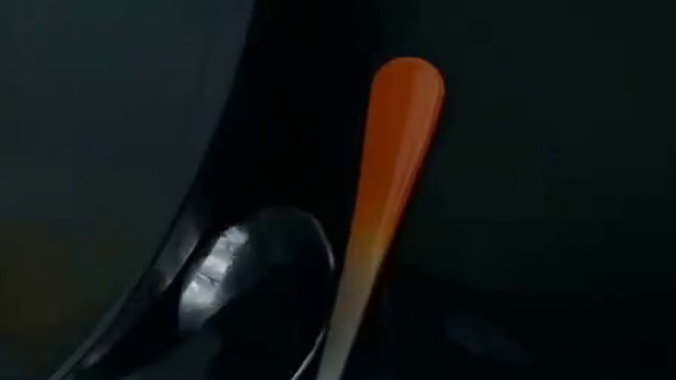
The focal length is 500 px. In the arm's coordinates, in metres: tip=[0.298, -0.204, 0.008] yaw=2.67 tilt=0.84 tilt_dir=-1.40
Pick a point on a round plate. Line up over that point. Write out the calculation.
Round plate: pixel (33, 154)
Spot straight below the gripper: (363, 296)
Gap right in the image: about -0.123 m
Gap up in the image: about 0.058 m
Image right, in the arm's axes = (cos(yaw), sin(yaw)) = (cos(2.67), sin(2.67)) = (-0.891, 0.454)
Image up, in the arm's axes = (-sin(yaw), cos(yaw)) = (-0.454, -0.891)
Move = gap right * image right + gap up * image up = -0.123 * (-0.891, 0.454) + 0.058 * (-0.454, -0.891) = (0.083, -0.108) m
Target = tip + move = (0.298, -0.204) + (0.083, -0.108) = (0.381, -0.312) m
Length of the move = sqrt(0.083^2 + (-0.108)^2) = 0.136 m
Lined up already (within 0.02 m)? 0.136 >= 0.02, so no
